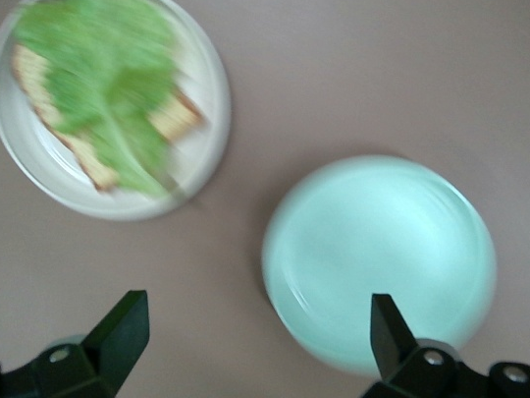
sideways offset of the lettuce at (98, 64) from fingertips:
left: 14 centimeters
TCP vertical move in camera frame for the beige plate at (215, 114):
up
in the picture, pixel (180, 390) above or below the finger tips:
below
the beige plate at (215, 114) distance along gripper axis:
17 centimeters
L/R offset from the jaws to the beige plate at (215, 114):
left: 5 centimeters
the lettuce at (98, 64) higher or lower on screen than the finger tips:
higher
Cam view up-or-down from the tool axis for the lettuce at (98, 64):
up
